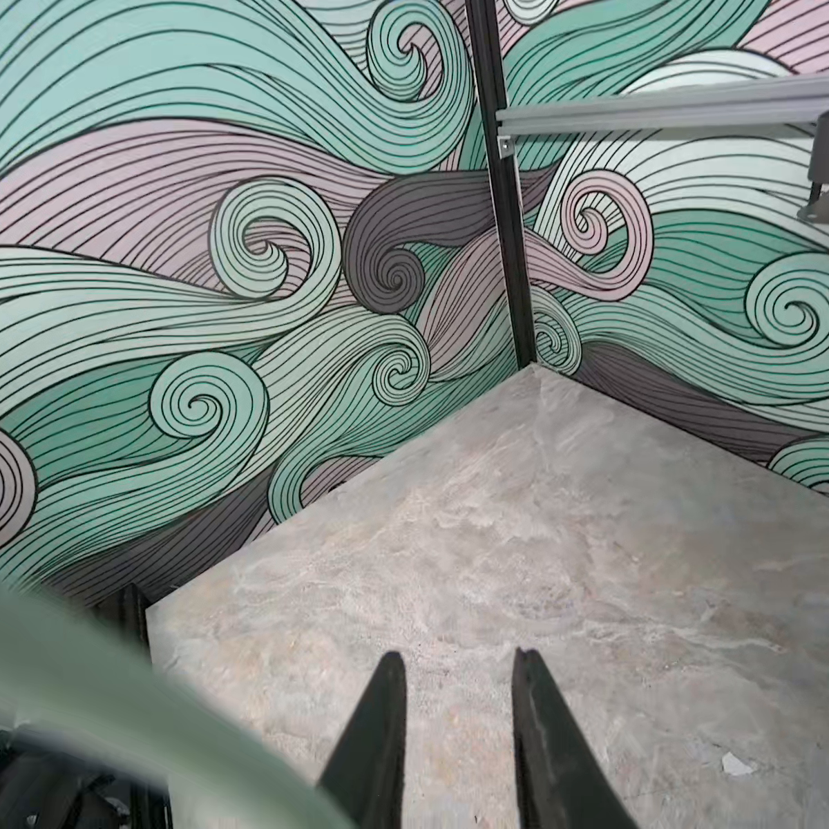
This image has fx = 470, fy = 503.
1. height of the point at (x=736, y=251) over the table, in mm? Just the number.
237
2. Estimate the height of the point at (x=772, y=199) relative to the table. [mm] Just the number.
293
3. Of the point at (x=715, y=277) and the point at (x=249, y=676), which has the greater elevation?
point at (x=715, y=277)
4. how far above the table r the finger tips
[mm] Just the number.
370
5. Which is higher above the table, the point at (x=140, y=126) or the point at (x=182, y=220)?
point at (x=140, y=126)
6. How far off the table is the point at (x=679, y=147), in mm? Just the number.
341
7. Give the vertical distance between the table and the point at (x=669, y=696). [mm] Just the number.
0
